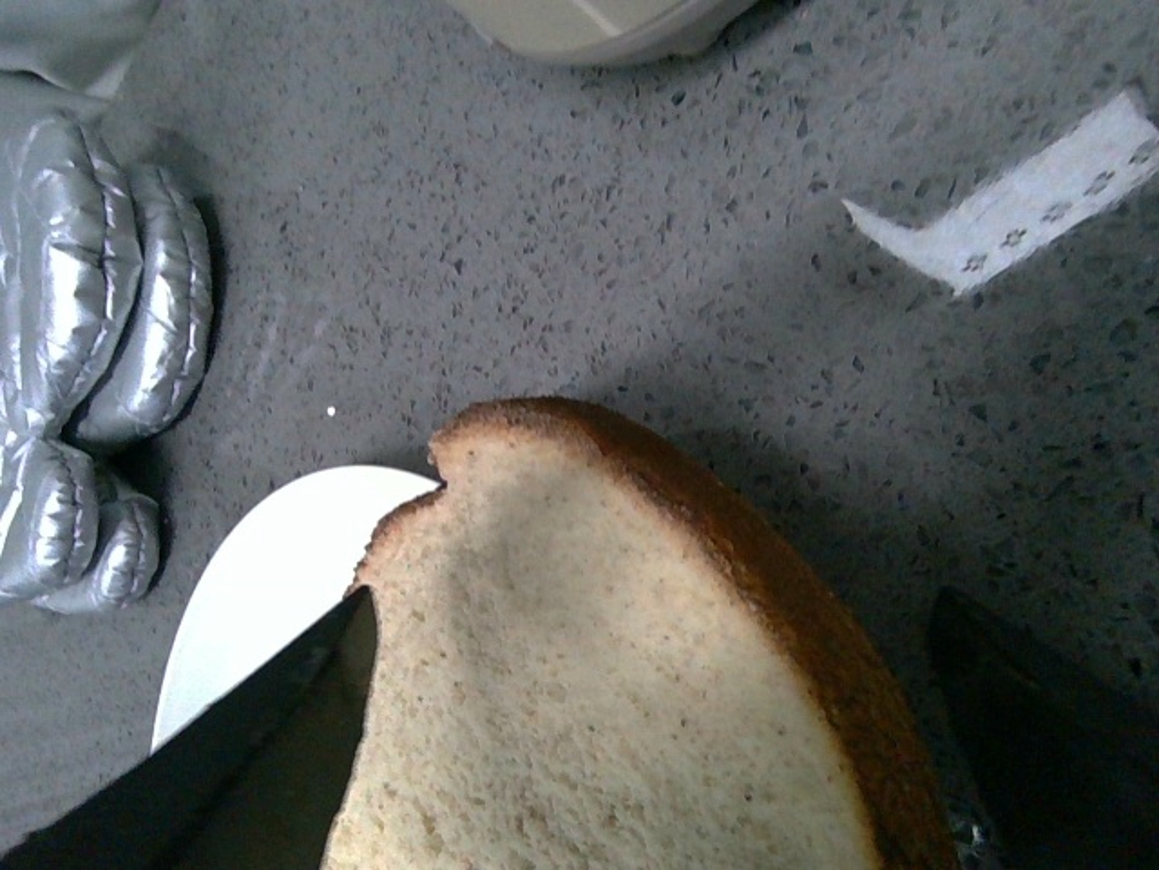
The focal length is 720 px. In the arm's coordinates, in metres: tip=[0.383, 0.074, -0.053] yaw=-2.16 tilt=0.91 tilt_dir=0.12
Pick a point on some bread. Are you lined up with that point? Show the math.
Bread: at (622, 684)
Where the gripper would land, going straight down: (636, 605)
Error right in the picture ≈ 0.003 m
Error up in the picture ≈ -0.009 m
Picture right, in the arm's axes = (cos(yaw), sin(yaw)) = (cos(-2.16), sin(-2.16)) = (-0.556, -0.831)
Picture up, in the arm's axes = (-sin(yaw), cos(yaw)) = (0.831, -0.556)
Move = error right × picture right + error up × picture up = 0.003 × (-0.556, -0.831) + (-0.009) × (0.831, -0.556) = (-0.009, 0.003) m
Target = tip + move = (0.383, 0.074) + (-0.009, 0.003) = (0.374, 0.077) m
Length of the move = √((-0.009)² + 0.003²) = 0.009 m
Lined up (within 0.02 m)? 0.009 < 0.02, so yes
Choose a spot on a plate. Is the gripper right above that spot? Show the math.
Plate: at (279, 571)
Where the gripper would land, going straight down: (636, 605)
Error right in the picture ≈ -0.123 m
Error up in the picture ≈ -0.003 m
Picture right, in the arm's axes = (cos(yaw), sin(yaw)) = (cos(-2.16), sin(-2.16)) = (-0.556, -0.831)
Picture up, in the arm's axes = (-sin(yaw), cos(yaw)) = (0.831, -0.556)
Move = error right × picture right + error up × picture up = -0.123 × (-0.556, -0.831) + (-0.003) × (0.831, -0.556) = (0.066, 0.104) m
Target = tip + move = (0.383, 0.074) + (0.066, 0.104) = (0.449, 0.178) m
Length of the move = √(0.066² + 0.104²) = 0.123 m
Lined up (within 0.02 m)? 0.123 ≥ 0.02, so no
